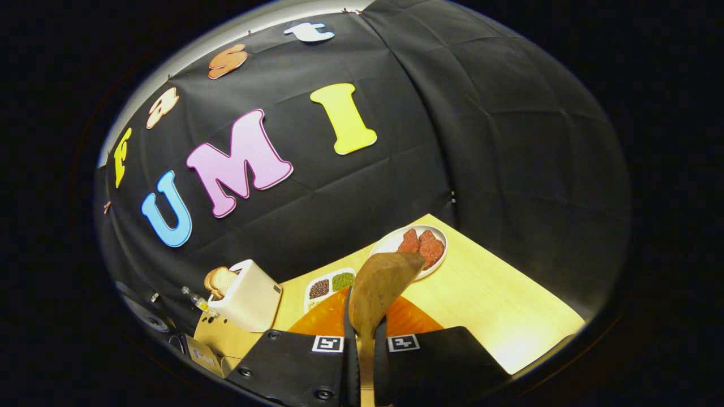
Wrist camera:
In terms of depth, which comes first from the camera: the wooden spoon at (377, 294) or pixel (357, 218)? Answer in a sentence.
That's the wooden spoon at (377, 294).
From the camera's viewpoint, is pixel (418, 108) closer in than pixel (439, 214)?
yep
what is distance between pixel (431, 295) and pixel (357, 218)
Tell me briefly.
Just about 0.428 m.
Which object lies further away from the lens, pixel (431, 295) or pixel (485, 205)? Answer in a sentence.
My answer is pixel (485, 205).
Where along the depth axis is pixel (422, 195), counting from the camera? Tell me briefly.
0.730 m.
Camera-to-pixel (222, 255) range? Answer in a sentence.
It's about 0.540 m away.
From pixel (422, 195), how far is the wooden spoon at (377, 294)? Tell me briefly.
Approximately 0.695 m.
how far apart pixel (222, 255) and pixel (439, 214)
Answer in a sentence.
I'd say 0.966 m.
